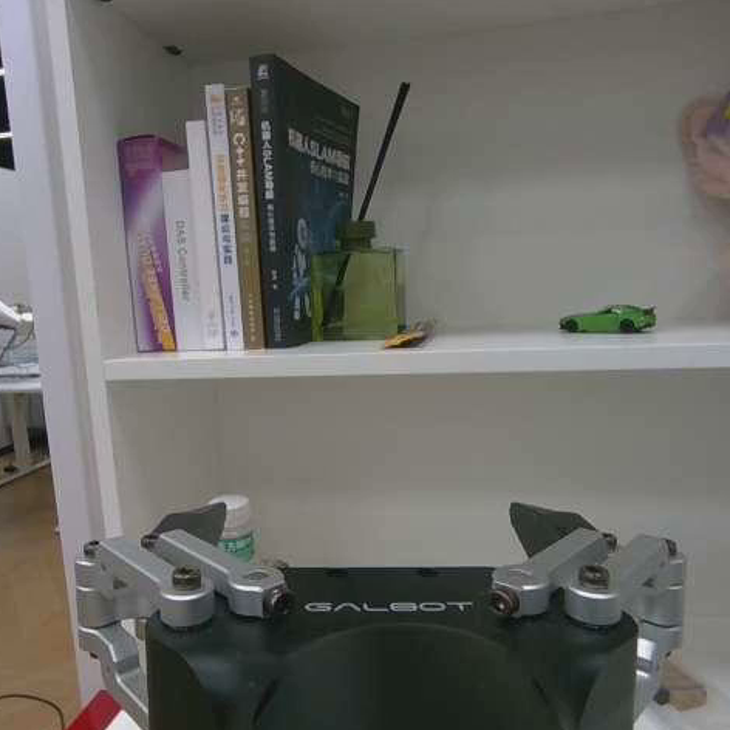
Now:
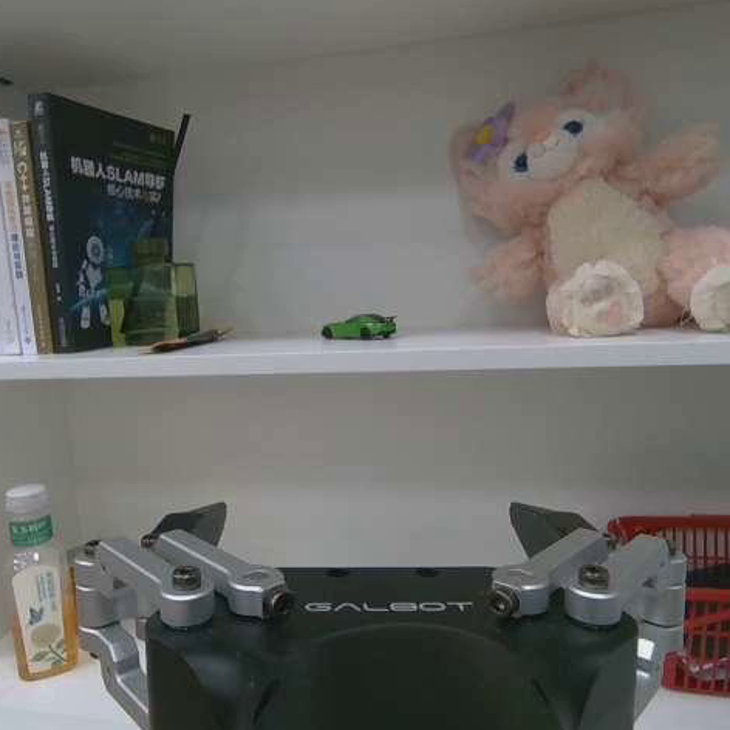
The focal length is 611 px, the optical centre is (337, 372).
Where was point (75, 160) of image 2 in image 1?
[291, 131]
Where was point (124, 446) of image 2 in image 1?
[282, 451]
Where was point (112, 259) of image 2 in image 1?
[312, 244]
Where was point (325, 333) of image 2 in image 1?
[566, 326]
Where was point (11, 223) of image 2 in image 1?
[221, 202]
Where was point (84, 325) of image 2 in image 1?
[296, 317]
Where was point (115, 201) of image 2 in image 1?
[314, 180]
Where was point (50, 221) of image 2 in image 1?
[268, 200]
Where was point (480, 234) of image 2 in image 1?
[708, 219]
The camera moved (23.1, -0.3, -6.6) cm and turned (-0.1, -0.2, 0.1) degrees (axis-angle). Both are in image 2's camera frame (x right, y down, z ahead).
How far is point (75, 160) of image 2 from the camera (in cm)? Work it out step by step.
Same point in image 1: (291, 131)
Lens distortion: small
Corrected for the turn = (291, 131) rotated by (0.1, 0.2, -0.1) degrees = (293, 130)
Disparity in x = 293 − 75 = 218 px
Pixels from centre = 293 − 337 = -44 px
Depth = (focal length × move right − pixels from centre × move ahead) / disparity = (611 × 23.1 − (-44) × (-6.6)) / 218 = (14114.1 − 290.4) / 218 = 13823.7 / 218 = 63.4 cm
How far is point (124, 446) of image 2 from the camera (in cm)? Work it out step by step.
Same point in image 1: (282, 451)
Lens distortion: small
Corrected for the turn = (282, 451) rotated by (0.1, 0.2, -0.1) degrees = (284, 450)
Disparity in x = 284 − 124 = 160 px
Pixels from centre = 284 − 337 = -53 px
Depth = (focal length × move right − pixels from centre × move ahead) / disparity = (611 × 23.1 − (-53) × (-6.6)) / 160 = (14114.1 − 349.8) / 160 = 13764.3 / 160 = 86.0 cm
